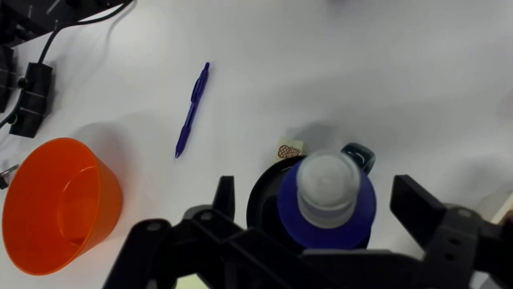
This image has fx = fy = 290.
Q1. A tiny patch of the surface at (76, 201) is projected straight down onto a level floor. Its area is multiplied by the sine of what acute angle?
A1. About 84°.

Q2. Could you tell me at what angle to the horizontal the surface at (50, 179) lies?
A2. About 68°.

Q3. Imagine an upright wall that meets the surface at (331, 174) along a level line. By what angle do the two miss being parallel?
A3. About 77°.

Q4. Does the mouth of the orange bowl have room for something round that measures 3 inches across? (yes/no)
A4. Yes.

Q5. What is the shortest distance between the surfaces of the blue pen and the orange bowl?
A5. About 3 inches.

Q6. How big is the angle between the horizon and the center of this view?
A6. About 64°.

